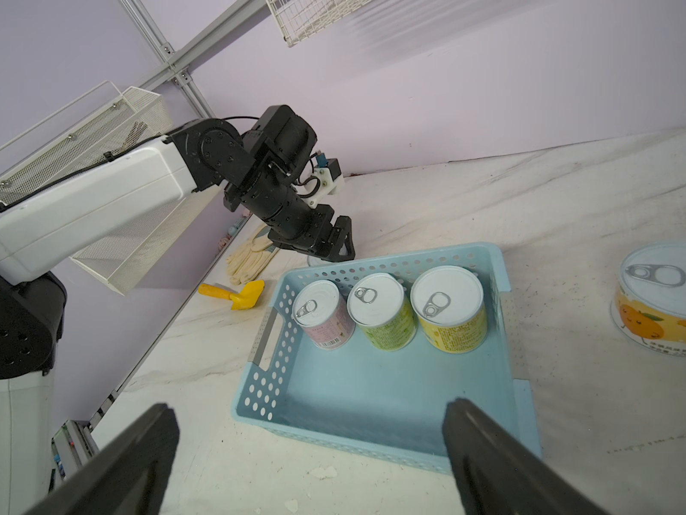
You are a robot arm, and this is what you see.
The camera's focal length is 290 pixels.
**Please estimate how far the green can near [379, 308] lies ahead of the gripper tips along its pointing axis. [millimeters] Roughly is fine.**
230 mm.

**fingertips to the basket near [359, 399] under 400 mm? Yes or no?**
Yes.

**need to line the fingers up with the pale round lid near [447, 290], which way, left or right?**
Right.

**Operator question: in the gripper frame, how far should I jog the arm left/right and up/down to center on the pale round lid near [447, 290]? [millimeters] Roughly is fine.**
Right by 158 mm; down by 96 mm.

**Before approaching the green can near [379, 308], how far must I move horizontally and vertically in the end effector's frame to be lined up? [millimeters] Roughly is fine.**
Right by 87 mm; down by 131 mm.

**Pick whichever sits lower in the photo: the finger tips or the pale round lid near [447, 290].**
The finger tips.

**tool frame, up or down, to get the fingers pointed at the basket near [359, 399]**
Down.

